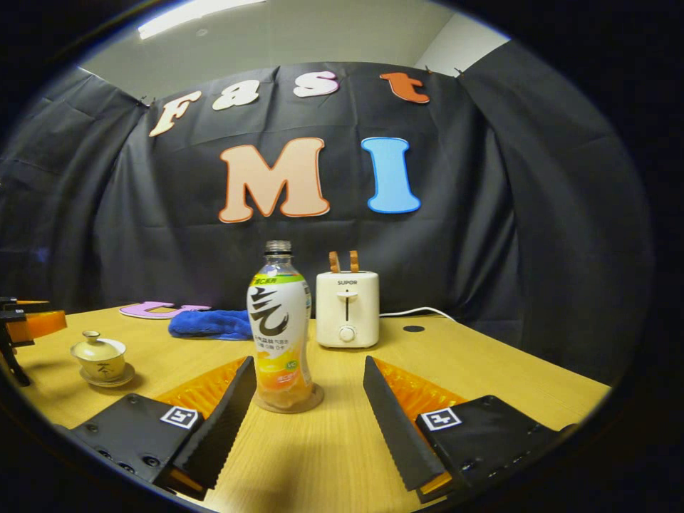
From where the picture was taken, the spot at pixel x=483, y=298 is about 0.72 m away.
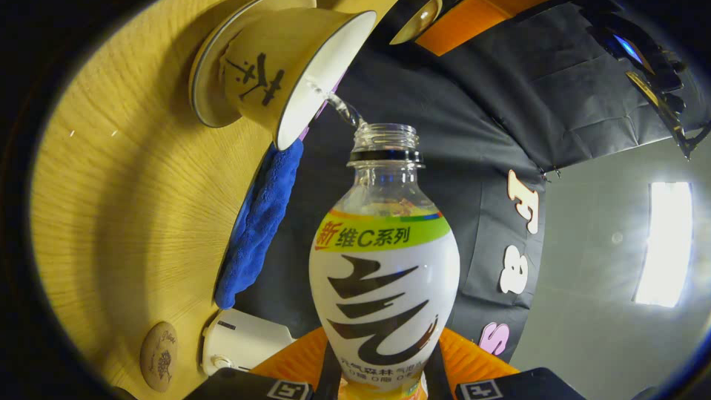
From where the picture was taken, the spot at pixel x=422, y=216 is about 0.08 m away.
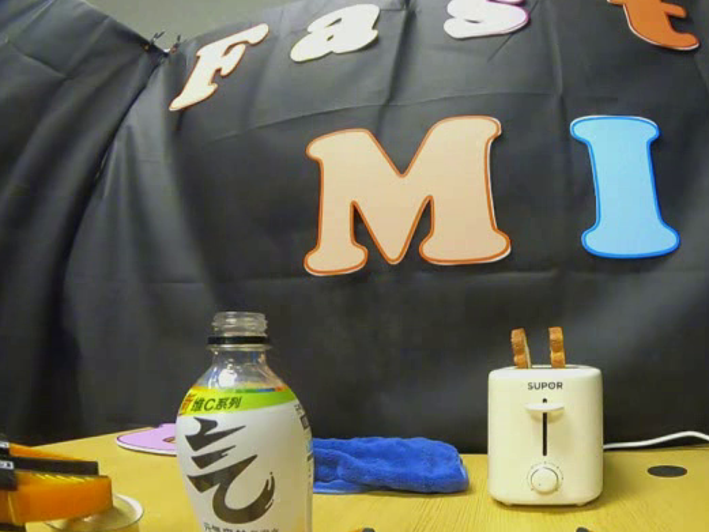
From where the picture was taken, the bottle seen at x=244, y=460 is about 0.16 m away.
